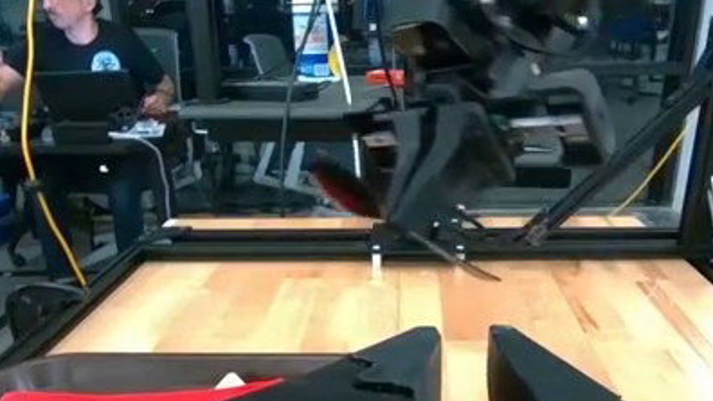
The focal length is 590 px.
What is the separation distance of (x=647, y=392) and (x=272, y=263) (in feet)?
1.576

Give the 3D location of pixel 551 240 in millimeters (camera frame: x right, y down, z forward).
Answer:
(262, 53, 761)

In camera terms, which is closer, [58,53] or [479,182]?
[479,182]

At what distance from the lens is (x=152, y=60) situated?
2371 millimetres

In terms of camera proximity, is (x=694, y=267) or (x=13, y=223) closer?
(x=694, y=267)

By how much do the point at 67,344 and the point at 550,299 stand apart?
51.3 cm

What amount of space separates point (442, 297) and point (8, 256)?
328.4cm

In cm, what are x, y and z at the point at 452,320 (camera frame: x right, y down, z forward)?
(10.4, 12.9, 61.1)

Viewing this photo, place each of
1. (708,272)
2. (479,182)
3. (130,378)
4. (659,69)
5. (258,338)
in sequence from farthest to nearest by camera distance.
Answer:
(659,69)
(708,272)
(258,338)
(130,378)
(479,182)

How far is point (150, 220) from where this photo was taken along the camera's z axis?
2.335 m

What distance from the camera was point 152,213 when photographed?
2330 mm

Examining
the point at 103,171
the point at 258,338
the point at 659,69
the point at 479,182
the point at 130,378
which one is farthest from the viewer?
the point at 659,69

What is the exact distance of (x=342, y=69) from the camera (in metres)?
1.228

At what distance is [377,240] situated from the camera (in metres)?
0.780

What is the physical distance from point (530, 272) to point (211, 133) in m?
0.681

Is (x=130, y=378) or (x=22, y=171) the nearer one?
(x=130, y=378)

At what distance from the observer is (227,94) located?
1.195 metres

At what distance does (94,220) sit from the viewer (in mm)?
3130

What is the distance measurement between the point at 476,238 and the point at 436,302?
16.4cm

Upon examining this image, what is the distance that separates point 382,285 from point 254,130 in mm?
503

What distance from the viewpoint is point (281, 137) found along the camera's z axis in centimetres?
108.5

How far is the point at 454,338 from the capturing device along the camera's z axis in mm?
575

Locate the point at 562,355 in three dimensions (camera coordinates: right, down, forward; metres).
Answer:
(0.197, 0.148, 0.533)
